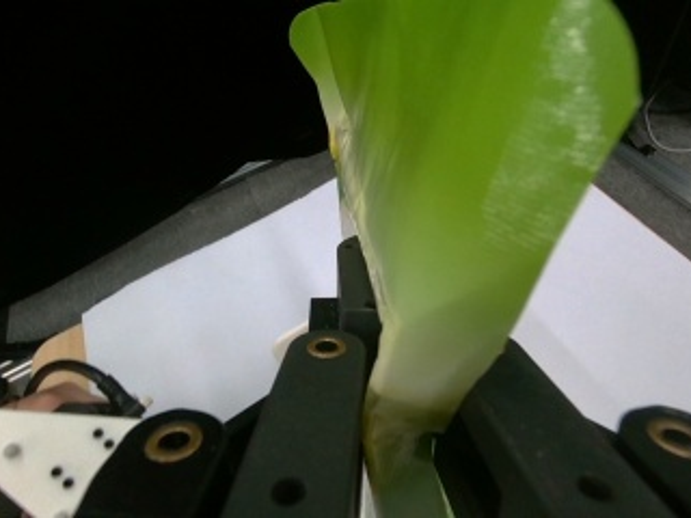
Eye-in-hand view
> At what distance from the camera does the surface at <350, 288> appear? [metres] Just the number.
0.10
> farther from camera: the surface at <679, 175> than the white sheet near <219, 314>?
Yes.
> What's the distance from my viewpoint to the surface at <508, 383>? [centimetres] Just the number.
7
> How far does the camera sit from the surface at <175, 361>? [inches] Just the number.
17
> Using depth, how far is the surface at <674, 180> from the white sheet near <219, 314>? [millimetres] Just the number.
1264
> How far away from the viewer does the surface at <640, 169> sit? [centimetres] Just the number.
127
